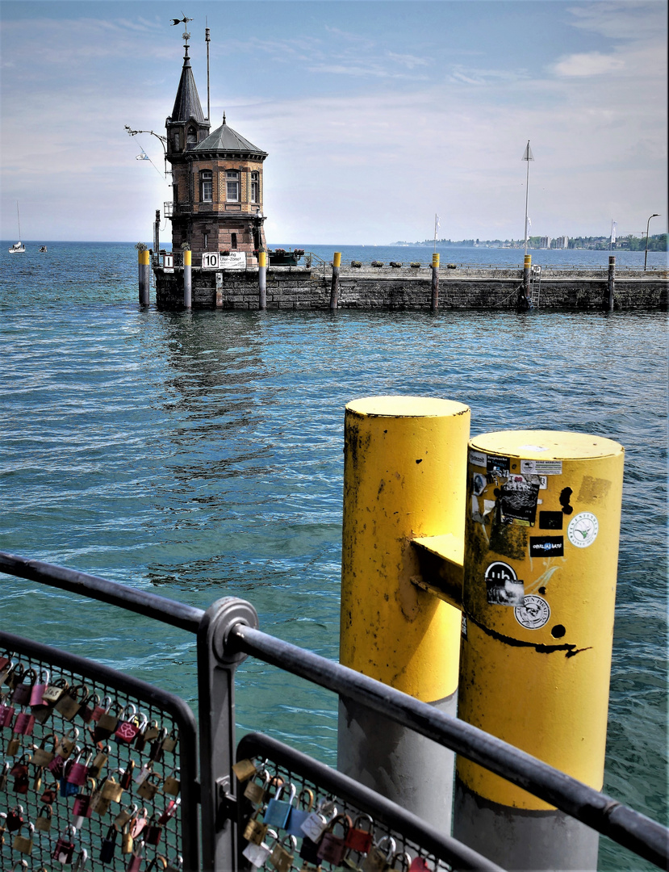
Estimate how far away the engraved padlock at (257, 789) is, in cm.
166.3
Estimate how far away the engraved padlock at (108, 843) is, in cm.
197.2
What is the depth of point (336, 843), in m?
1.55
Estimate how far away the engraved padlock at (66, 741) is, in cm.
195.6
